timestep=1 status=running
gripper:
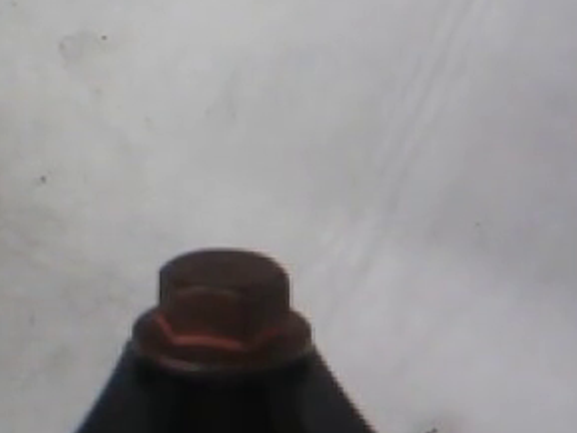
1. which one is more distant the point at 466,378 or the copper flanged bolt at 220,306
point at 466,378
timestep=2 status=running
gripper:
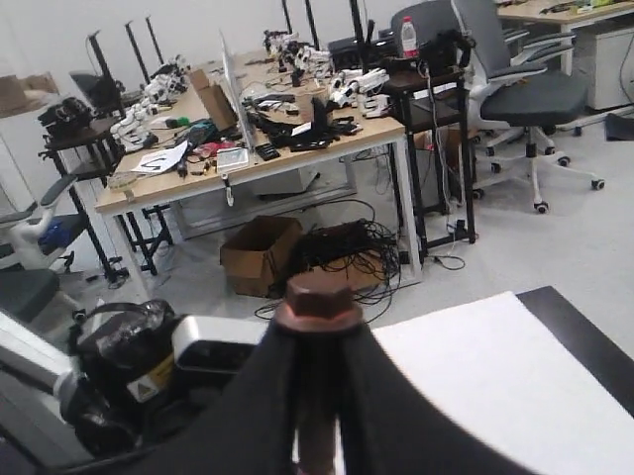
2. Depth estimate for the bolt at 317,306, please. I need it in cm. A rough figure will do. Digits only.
11
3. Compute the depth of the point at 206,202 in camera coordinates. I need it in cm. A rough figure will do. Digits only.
355
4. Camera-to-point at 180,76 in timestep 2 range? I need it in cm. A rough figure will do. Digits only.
352
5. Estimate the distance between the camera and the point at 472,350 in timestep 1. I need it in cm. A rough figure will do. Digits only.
29
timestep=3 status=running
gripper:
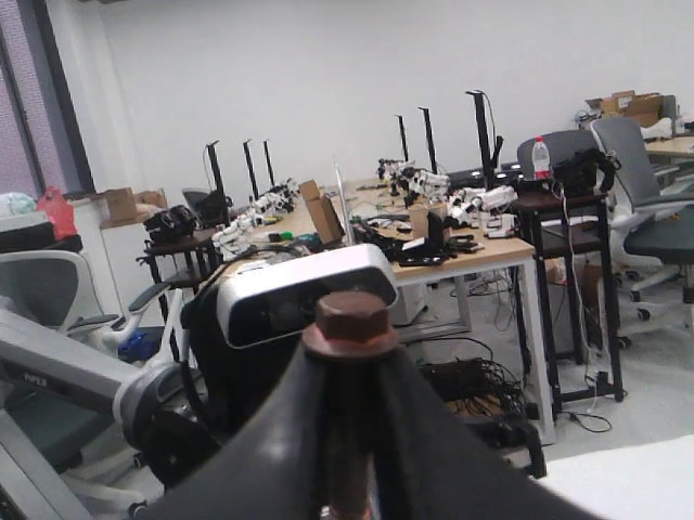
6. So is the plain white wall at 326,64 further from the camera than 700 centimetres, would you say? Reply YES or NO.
NO
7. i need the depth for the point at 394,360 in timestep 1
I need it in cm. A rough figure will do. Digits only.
29
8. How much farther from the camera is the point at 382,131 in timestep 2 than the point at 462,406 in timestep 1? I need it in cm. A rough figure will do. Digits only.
158
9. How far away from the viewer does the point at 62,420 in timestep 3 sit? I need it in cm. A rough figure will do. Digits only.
187
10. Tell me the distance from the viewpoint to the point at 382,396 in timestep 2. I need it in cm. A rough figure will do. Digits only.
8
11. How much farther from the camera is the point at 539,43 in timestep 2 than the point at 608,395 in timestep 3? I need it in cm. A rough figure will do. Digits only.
54
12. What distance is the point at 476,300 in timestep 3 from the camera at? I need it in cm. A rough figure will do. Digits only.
344
